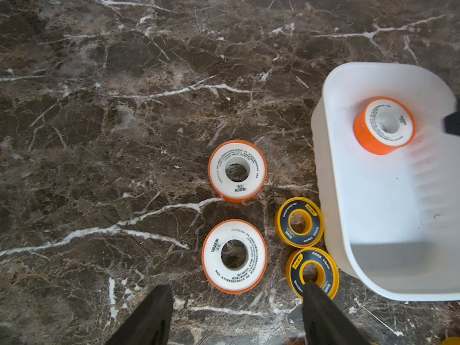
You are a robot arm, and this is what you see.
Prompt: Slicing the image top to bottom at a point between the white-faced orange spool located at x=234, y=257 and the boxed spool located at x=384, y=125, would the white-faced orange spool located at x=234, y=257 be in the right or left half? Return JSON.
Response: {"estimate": "left"}

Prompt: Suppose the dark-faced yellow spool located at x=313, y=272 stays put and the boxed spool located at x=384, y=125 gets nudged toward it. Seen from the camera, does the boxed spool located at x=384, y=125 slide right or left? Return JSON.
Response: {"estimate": "left"}

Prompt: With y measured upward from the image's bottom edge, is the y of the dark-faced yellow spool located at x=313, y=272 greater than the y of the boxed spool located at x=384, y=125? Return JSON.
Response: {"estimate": "no"}

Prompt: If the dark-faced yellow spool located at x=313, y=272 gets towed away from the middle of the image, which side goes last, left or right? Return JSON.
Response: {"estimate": "left"}

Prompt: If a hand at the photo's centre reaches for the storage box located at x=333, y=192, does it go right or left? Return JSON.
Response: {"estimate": "right"}

